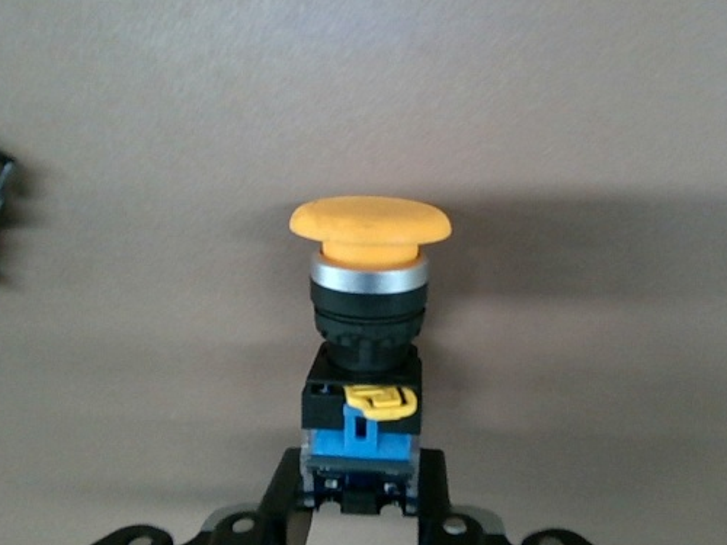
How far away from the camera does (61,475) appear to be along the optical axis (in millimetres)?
193

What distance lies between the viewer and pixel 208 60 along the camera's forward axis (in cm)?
15.2

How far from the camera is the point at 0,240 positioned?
0.569 feet

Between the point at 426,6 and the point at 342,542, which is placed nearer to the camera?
the point at 426,6

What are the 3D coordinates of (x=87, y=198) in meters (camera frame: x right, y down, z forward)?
(-0.079, -0.021, 0.167)

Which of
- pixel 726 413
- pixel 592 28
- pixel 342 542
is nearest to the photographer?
pixel 592 28

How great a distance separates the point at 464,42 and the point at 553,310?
0.077 metres

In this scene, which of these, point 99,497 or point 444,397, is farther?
point 99,497

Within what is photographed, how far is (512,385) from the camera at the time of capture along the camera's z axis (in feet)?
0.543

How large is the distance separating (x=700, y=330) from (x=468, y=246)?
0.071 meters

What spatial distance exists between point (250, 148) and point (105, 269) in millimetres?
58

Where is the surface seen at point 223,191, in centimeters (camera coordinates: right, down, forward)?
(-3.9, -2.3, 16.1)

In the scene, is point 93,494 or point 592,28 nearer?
point 592,28

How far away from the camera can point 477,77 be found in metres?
0.144

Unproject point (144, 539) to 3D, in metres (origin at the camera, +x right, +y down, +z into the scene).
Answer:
(-0.043, 0.053, 0.113)

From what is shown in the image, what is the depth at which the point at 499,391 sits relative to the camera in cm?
16.7

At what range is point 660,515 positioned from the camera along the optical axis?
171 millimetres

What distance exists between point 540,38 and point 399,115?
41 millimetres

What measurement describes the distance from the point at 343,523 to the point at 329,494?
0.169ft

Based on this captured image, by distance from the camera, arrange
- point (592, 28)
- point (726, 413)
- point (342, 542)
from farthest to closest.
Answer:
point (342, 542) → point (726, 413) → point (592, 28)

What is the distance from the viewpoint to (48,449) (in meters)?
0.191

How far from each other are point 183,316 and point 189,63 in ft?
0.236

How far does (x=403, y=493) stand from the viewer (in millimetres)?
140
